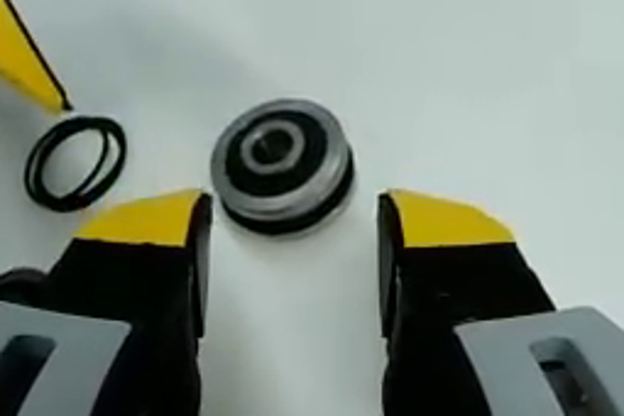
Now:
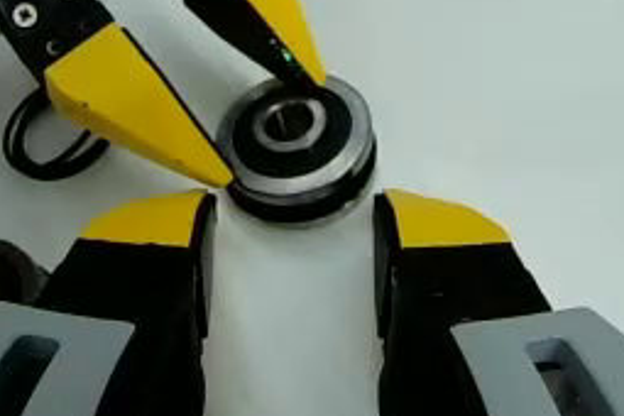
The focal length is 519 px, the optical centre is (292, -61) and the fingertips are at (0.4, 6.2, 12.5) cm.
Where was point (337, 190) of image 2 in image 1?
[318, 204]
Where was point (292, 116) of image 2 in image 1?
[274, 141]
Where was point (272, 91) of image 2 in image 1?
[256, 120]
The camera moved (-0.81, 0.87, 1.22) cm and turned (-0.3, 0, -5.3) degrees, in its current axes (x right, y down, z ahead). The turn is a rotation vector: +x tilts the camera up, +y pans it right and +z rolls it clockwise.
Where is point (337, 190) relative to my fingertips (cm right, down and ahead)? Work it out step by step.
Same point in image 1: (318, 204)
Lens distortion: too large to triangulate
Estimated depth: about 11.8 cm
Right of the camera: about 1.1 cm
Down from the camera: about 6.2 cm
From the fingertips = (right, down, depth) - fingertips = (1.1, 6.2, 11.8) - (0.4, 6.2, 12.5) = (0.7, 0.0, -0.7) cm
Would the fingertips close on that exact spot? yes
